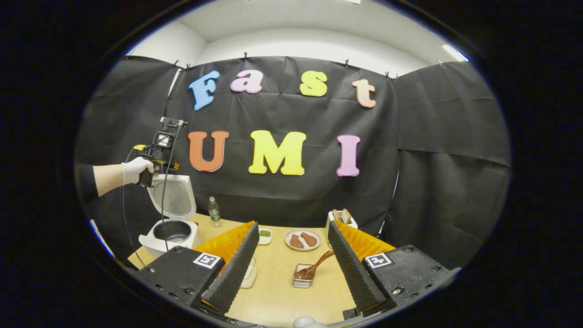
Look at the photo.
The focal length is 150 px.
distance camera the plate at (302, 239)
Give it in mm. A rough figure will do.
693 mm.
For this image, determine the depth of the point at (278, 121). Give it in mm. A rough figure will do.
892 mm.
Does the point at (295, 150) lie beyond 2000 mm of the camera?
No.
